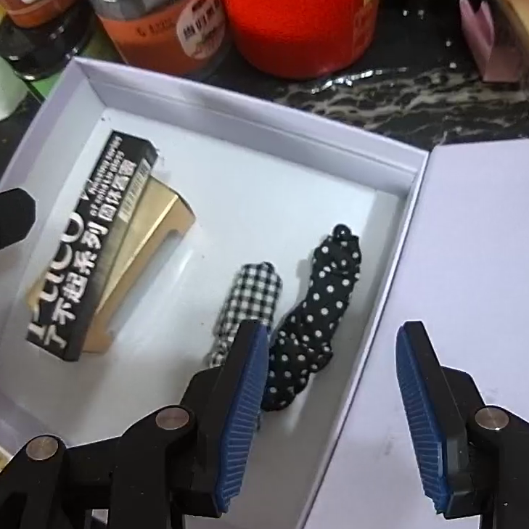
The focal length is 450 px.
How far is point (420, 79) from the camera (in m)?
0.295
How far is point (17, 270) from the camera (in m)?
0.235
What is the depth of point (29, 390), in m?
0.218
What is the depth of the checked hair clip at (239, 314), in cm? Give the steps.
Real span: about 2.9 cm
Edge pixels: (220, 307), (273, 328)
Span in pixels = sqrt((273 - 220)^2 + (328 - 307)^2) = 57 px
Depth = focal length * real span / span in pixels = 450 * 2.9 / 57 = 22.9 cm
